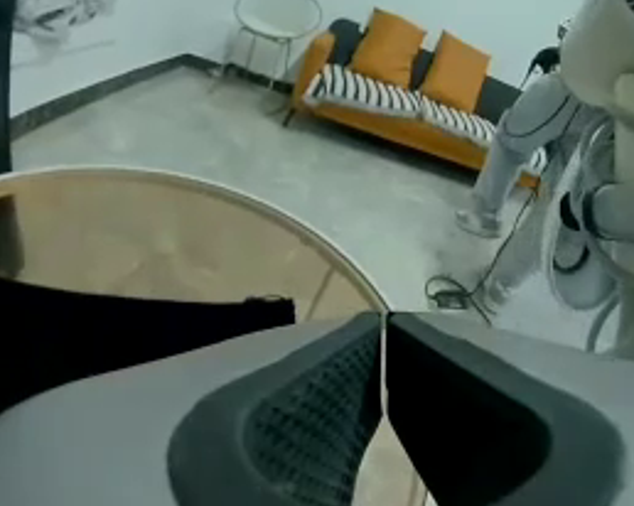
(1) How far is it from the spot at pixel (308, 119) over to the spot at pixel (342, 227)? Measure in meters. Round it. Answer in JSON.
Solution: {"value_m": 1.1}
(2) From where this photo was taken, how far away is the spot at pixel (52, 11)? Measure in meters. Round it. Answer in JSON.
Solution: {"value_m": 0.9}
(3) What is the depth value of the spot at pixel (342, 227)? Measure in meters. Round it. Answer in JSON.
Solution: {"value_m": 1.4}
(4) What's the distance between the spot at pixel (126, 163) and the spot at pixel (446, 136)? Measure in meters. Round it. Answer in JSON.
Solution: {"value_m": 1.6}
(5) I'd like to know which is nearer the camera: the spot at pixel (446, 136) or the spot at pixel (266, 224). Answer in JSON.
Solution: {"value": "spot at pixel (266, 224)"}
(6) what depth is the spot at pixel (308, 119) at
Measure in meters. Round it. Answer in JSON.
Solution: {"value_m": 2.2}
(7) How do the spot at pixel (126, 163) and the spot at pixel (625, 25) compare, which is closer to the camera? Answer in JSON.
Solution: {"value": "spot at pixel (625, 25)"}
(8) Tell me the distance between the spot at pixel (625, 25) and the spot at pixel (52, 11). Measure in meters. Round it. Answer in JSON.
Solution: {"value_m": 1.5}
